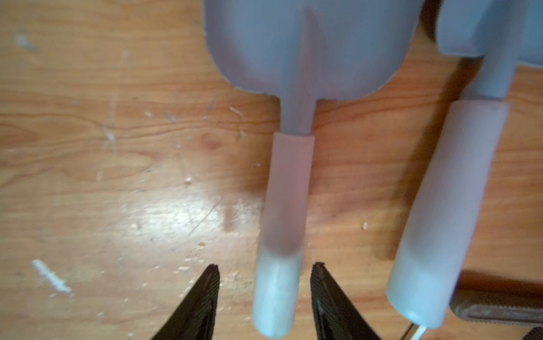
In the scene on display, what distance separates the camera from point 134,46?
0.256 ft

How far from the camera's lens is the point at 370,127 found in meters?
0.093

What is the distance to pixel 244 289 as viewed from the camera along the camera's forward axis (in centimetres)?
13.0

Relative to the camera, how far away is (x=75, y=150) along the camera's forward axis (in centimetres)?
9.3

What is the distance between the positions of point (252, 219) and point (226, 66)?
7.4 centimetres

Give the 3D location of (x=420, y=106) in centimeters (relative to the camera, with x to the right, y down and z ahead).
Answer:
(7.3, -2.6, 9.0)

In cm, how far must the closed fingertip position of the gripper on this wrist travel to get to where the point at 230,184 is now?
4.6

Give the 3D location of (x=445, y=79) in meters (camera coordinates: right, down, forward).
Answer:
(0.082, -0.036, 0.086)

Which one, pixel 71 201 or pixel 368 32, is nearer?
pixel 368 32

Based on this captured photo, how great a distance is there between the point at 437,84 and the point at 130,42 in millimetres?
134

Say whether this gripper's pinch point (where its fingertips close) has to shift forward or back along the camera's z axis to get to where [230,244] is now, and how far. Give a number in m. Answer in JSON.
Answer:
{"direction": "forward", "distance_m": 0.020}

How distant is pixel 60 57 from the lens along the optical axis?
0.078 meters

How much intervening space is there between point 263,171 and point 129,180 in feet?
0.228

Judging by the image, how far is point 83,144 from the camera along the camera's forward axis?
9.2cm

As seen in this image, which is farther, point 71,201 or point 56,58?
point 71,201

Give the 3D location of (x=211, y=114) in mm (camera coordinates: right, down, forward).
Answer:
(-25, -22, 88)

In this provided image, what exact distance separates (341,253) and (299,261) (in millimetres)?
42

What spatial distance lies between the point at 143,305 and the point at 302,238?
0.125 m

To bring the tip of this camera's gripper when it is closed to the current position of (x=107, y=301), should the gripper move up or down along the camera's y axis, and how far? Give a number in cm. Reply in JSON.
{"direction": "down", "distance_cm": 3.6}

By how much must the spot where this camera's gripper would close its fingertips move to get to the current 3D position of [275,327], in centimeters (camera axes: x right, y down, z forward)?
(0.4, 2.8, 0.5)

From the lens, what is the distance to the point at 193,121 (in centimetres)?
8.9

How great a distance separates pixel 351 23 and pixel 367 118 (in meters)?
0.038

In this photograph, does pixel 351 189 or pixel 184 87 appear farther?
pixel 351 189

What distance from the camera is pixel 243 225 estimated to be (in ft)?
0.364

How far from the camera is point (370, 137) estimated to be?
0.095m
